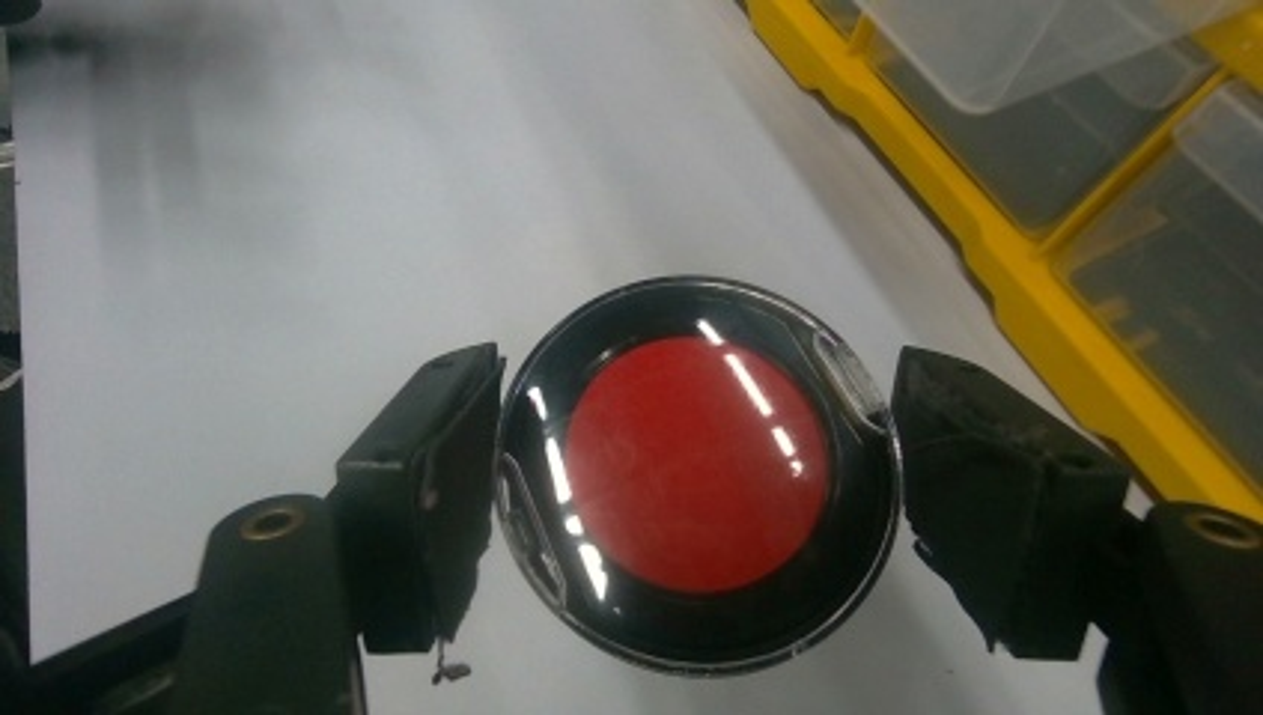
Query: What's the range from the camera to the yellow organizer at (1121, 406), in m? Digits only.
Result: 0.214
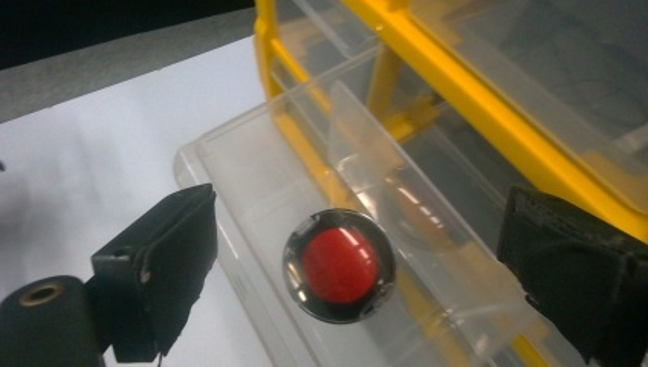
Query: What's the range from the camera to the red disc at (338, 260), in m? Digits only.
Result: 0.179
